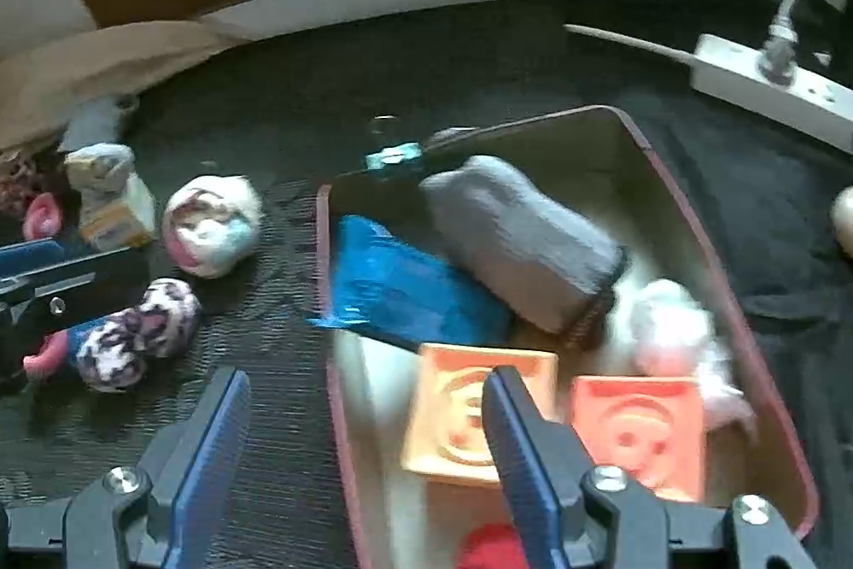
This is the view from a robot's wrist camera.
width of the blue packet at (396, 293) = 4.4cm
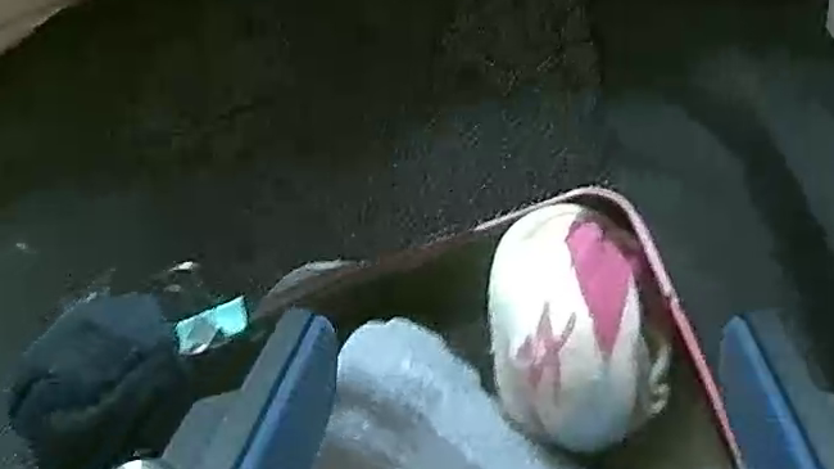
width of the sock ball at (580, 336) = 4.5cm
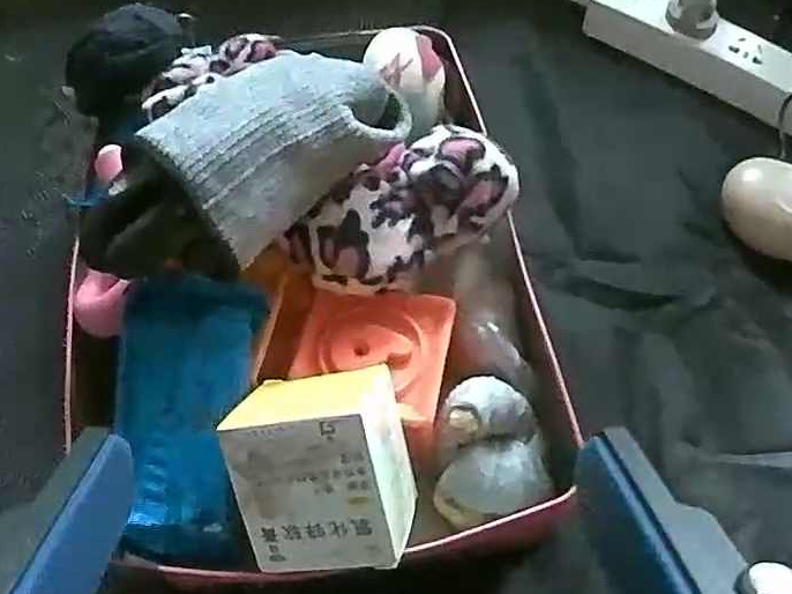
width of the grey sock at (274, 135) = 5.0cm
